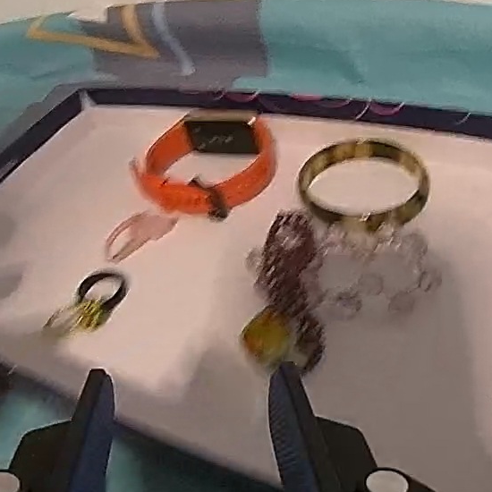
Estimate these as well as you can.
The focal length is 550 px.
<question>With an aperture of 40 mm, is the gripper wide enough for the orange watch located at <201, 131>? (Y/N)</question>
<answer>N</answer>
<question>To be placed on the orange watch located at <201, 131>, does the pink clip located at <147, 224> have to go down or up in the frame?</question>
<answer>up</answer>
